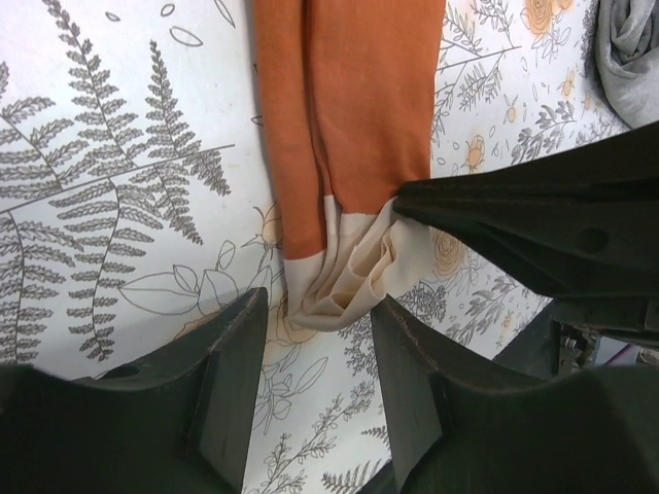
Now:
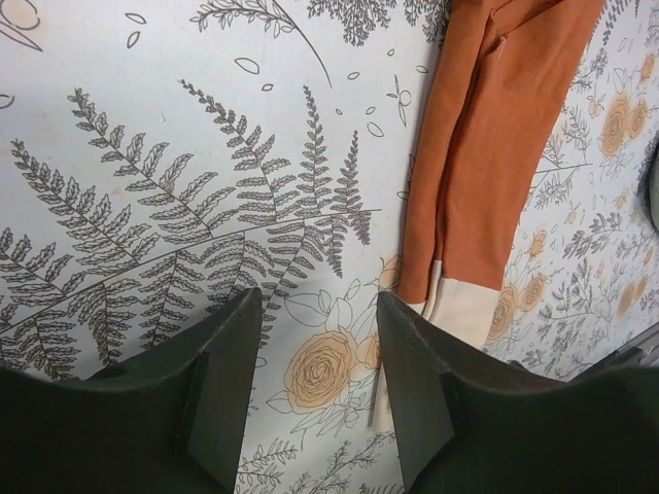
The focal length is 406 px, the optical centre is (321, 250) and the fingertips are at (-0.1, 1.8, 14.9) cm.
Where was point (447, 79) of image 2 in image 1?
out of view
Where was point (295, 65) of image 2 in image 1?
out of view
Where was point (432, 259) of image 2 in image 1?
[319, 195]
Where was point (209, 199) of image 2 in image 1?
out of view
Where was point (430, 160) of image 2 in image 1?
[274, 64]
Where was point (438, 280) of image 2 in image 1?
[335, 219]
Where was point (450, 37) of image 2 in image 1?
out of view
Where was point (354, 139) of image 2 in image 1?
[155, 54]
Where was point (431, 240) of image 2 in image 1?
[311, 171]
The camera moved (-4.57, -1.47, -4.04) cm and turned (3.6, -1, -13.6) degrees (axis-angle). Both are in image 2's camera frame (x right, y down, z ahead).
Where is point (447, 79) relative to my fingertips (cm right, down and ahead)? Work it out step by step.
Match in image 1: out of view, so can't triangulate
Depth ≈ 16.9 cm
Right of the camera = (x - centre x) × depth / focal length = (447 - 321) × 16.9 / 406 = 5.2 cm
Down from the camera = (y - centre y) × depth / focal length = (79 - 250) × 16.9 / 406 = -7.1 cm
Offset = (right, down, depth) - fingertips = (5.2, -7.1, 16.9) - (-0.1, 1.8, 14.9) = (5.3, -8.9, 2.0) cm
If I closed now, would that point be between the fingertips? no
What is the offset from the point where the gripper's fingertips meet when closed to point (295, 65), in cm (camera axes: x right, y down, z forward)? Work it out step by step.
Match in image 1: out of view, so can't triangulate
Depth ≈ 13.8 cm
Right of the camera = (x - centre x) × depth / focal length = (295 - 321) × 13.8 / 406 = -0.9 cm
Down from the camera = (y - centre y) × depth / focal length = (65 - 250) × 13.8 / 406 = -6.3 cm
Offset = (right, down, depth) - fingertips = (-0.9, -6.3, 13.8) - (-0.1, 1.8, 14.9) = (-0.8, -8.1, -1.1) cm
If I closed now, would that point be between the fingertips? no
